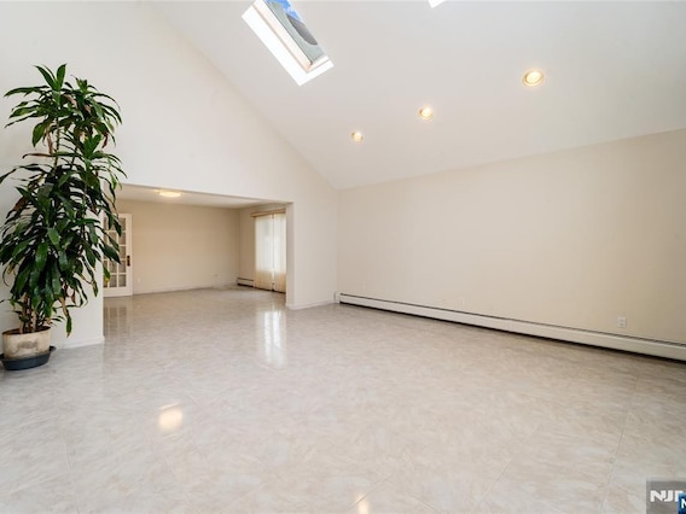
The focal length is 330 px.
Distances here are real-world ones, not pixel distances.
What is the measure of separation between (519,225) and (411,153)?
194 cm

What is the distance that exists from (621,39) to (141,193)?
6.87m

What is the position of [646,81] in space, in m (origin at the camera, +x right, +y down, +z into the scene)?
(2.91, -1.69, 3.26)

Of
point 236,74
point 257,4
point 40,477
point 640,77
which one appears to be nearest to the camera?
point 40,477

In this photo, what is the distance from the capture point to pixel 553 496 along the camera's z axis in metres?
1.65

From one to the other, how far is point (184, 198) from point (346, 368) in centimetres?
514

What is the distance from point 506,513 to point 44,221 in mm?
4165

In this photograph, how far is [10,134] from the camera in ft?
11.5

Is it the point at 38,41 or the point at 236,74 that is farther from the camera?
the point at 236,74

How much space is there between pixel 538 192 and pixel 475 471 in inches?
150

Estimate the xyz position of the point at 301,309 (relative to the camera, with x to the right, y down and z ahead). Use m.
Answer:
(-0.81, 1.01, 6.44)

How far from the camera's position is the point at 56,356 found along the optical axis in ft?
11.9

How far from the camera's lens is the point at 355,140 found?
548 centimetres

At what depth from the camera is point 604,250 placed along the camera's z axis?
3.98 m

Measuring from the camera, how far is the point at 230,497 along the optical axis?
1593 millimetres

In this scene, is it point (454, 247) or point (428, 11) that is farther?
point (454, 247)

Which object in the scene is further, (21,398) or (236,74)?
(236,74)

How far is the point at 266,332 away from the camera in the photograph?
15.5ft

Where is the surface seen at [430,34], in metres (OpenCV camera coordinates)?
(0.91, -2.32, 3.50)

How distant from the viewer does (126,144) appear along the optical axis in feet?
14.0

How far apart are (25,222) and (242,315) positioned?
319 centimetres

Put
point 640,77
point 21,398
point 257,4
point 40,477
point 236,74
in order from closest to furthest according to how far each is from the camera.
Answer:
point 40,477, point 21,398, point 640,77, point 257,4, point 236,74

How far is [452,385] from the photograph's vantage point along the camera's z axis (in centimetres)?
297
